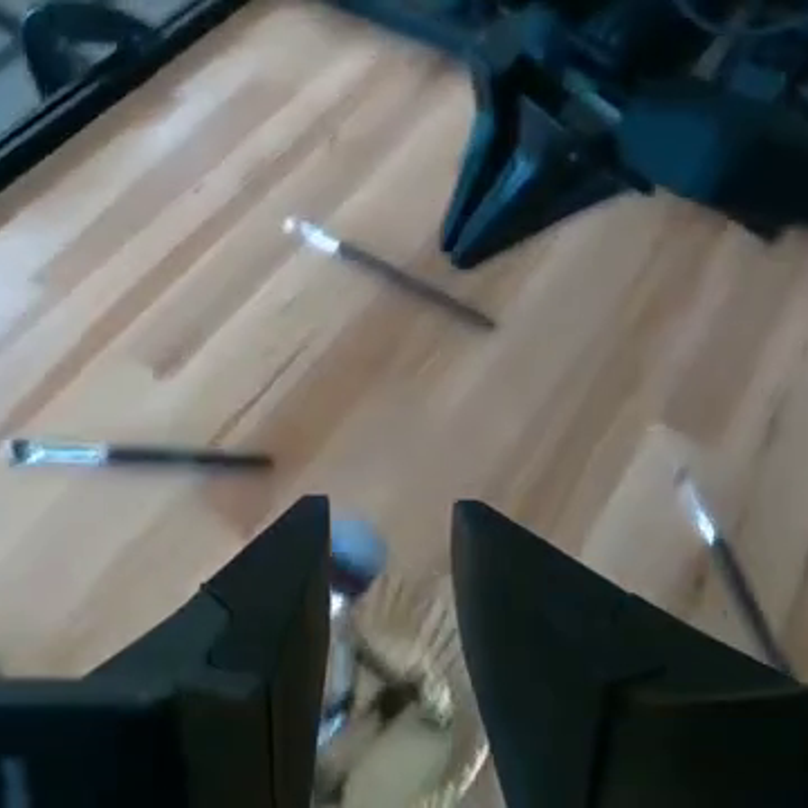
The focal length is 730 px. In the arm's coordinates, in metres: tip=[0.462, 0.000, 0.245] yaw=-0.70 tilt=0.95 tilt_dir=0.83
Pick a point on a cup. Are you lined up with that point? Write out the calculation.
Cup: pixel (387, 660)
Where the gripper would land if lowered straight down: (334, 770)
Offset right in the image ≈ 0.023 m
Offset up in the image ≈ 0.043 m
Image right, in the arm's axes = (cos(yaw), sin(yaw)) = (cos(-0.70), sin(-0.70)) = (0.765, -0.644)
Image up, in the arm's axes = (-sin(yaw), cos(yaw)) = (0.644, 0.765)
Move = offset right · image right + offset up · image up = 0.023 · (0.765, -0.644) + 0.043 · (0.644, 0.765) = (0.045, 0.018) m
Goal = tip + move = (0.462, 0.000) + (0.045, 0.018) = (0.507, 0.018) m
Length of the move = √(0.045² + 0.018²) = 0.048 m
Lined up (within 0.02 m)? 0.048 ≥ 0.02, so no
